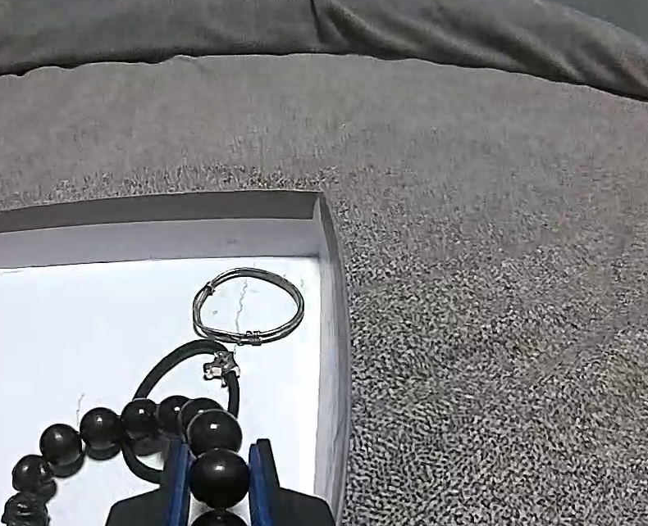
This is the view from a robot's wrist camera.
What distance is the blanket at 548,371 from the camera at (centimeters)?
18.7 centimeters.
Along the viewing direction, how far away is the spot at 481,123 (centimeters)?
44.7 centimeters.
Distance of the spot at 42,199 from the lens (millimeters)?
317 millimeters.
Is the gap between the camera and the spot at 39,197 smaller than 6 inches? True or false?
False.
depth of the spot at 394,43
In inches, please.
25.4 inches.
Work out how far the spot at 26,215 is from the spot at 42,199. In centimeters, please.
9.3 centimeters.
